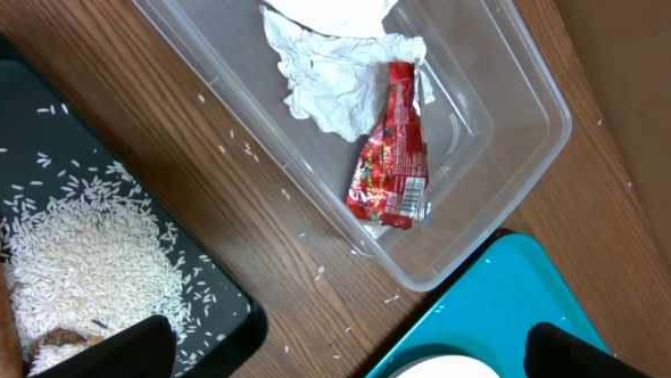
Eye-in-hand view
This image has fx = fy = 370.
How far does the TCP still need to travel forward to reach the level of the black tray at (27,131)? Tell me briefly.
Roughly 17.0 centimetres ahead of the tips.
how far in front of the tool tip is the red wrapper at (389,186), along the approach
Answer in a sentence.
That'd be 21.9 centimetres.
Work out how much the end effector should move sideways and vertically to point at the black tray at (27,131). Answer in a sentence.
Jog 21.6 centimetres left and 1.0 centimetres up.
Can you see if the red wrapper at (389,186) is left of the fingertips? Return a boolean.
false
